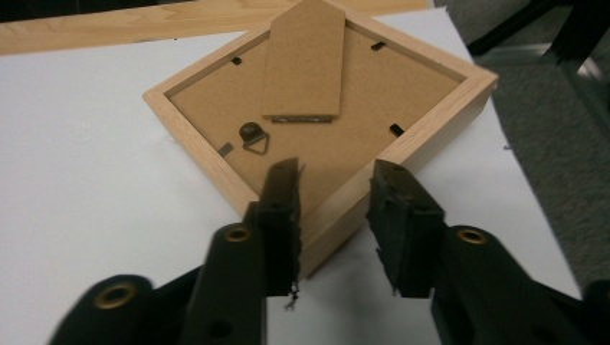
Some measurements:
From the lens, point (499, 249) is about 65mm away.
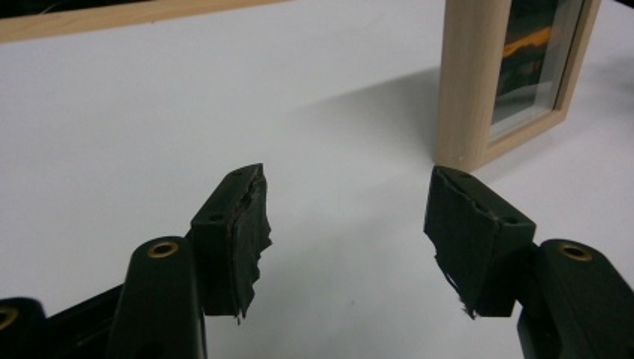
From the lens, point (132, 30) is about 312mm away.
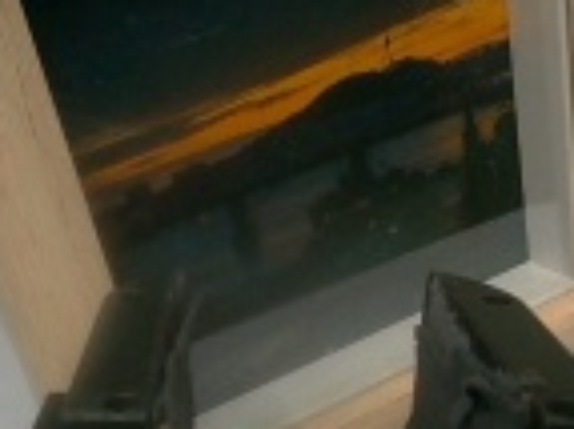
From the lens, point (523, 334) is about 89mm away.
